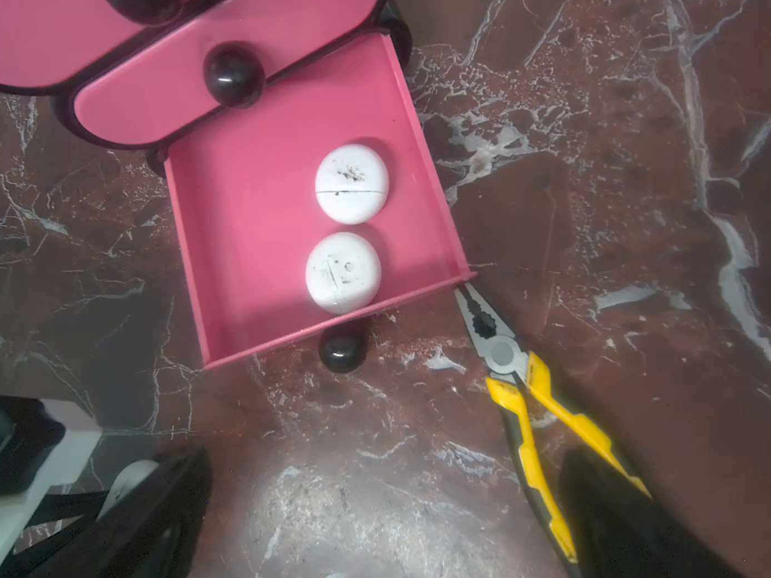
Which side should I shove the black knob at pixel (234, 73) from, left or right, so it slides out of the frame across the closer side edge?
right

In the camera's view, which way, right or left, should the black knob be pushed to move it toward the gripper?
right

